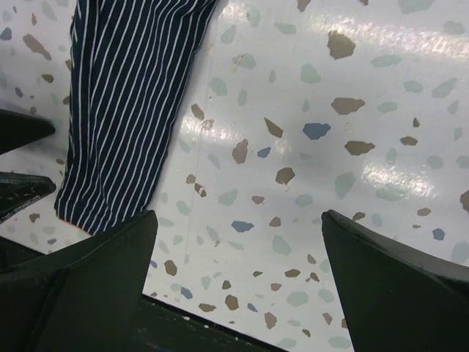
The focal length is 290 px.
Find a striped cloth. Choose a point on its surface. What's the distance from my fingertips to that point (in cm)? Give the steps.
Where the fingertips would meet: at (237, 215), depth ≈ 14.9 cm
Striped cloth: at (134, 48), depth ≈ 21.2 cm
Forward = object depth − fingertip depth = 21.2 − 14.9 = 6.3 cm
Right of the fingertips ≈ -7.7 cm
Down from the fingertips ≈ -11.6 cm
Total distance = √(forward² + right² + down²) = √(6.3² + (-7.7)² + (-11.6)²) = 15.3 cm
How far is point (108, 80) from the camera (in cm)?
22.0
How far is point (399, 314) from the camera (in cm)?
7.7
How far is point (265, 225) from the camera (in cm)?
24.6
